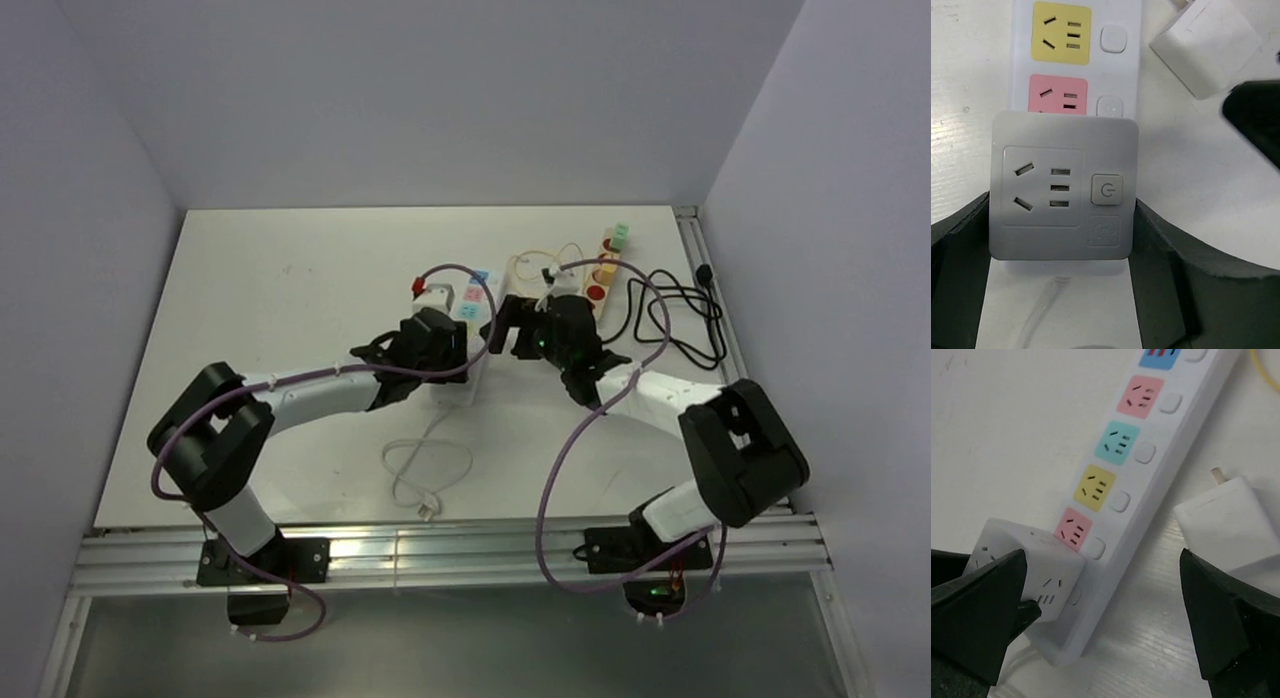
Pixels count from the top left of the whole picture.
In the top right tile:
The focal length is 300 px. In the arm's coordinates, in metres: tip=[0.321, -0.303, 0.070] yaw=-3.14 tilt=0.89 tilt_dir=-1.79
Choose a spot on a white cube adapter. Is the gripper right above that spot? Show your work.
White cube adapter: pixel (1061, 187)
Spot straight below the gripper: (1063, 201)
Offset right in the picture ≈ -0.007 m
Offset up in the picture ≈ 0.010 m
Picture right, in the arm's axes = (cos(yaw), sin(yaw)) = (cos(-3.14), sin(-3.14)) = (-1.000, -0.002)
Picture up, in the arm's axes = (-sin(yaw), cos(yaw)) = (0.002, -1.000)
Move = offset right × picture right + offset up × picture up = -0.007 × (-1.000, -0.002) + 0.010 × (0.002, -1.000) = (0.007, -0.010) m
New position = tip + move = (0.321, -0.303) + (0.007, -0.010) = (0.328, -0.313) m
Distance to move = √(0.007² + (-0.010)²) = 0.012 m
Lined up (within 0.02 m)? 0.012 < 0.02, so yes
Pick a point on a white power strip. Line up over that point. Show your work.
White power strip: pixel (1131, 79)
Spot straight below the gripper: (1063, 201)
Offset right in the picture ≈ 0.048 m
Offset up in the picture ≈ 0.071 m
Picture right, in the arm's axes = (cos(yaw), sin(yaw)) = (cos(-3.14), sin(-3.14)) = (-1.000, -0.002)
Picture up, in the arm's axes = (-sin(yaw), cos(yaw)) = (0.002, -1.000)
Move = offset right × picture right + offset up × picture up = 0.048 × (-1.000, -0.002) + 0.071 × (0.002, -1.000) = (-0.048, -0.071) m
New position = tip + move = (0.321, -0.303) + (-0.048, -0.071) = (0.273, -0.374) m
Distance to move = √((-0.048)² + (-0.071)²) = 0.086 m
Lined up to begin with (within 0.02 m)? 0.086 ≥ 0.02, so no
